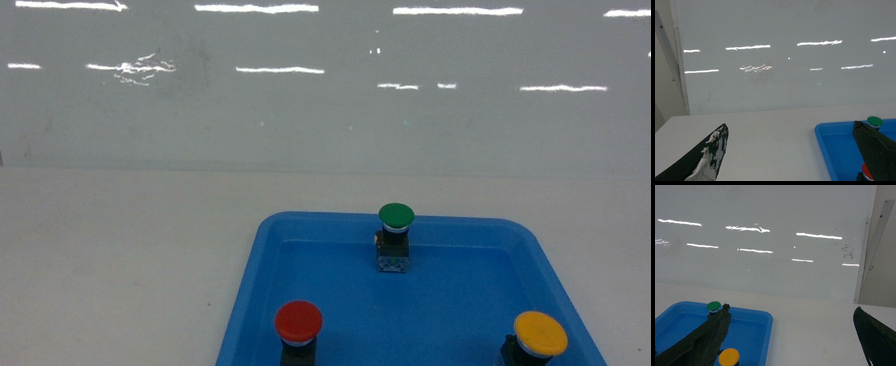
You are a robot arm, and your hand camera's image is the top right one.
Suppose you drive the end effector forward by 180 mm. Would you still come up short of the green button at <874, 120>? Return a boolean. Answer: True
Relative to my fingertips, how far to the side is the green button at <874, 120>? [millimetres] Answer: 247 mm right.
